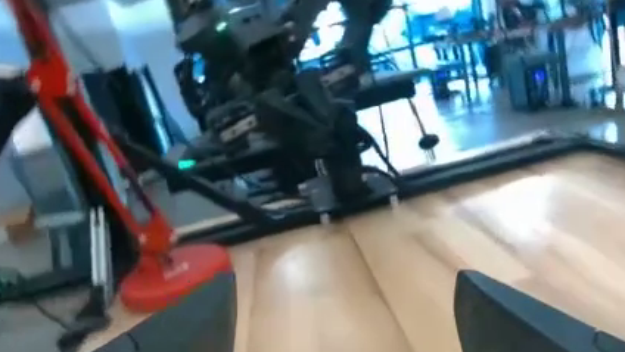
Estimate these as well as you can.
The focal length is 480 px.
**Tell me the distance from the viewpoint to the point at 350,242.
A: 24.7 inches
B: 12.7 inches**
A: 24.7 inches

**How far off is the point at 56,245 from whoever took this picture?
A: 49.1 inches
B: 94.7 inches**
B: 94.7 inches

**How far is the point at 56,245 from the point at 227,231?
A: 162.0 inches
B: 81.1 inches**
B: 81.1 inches

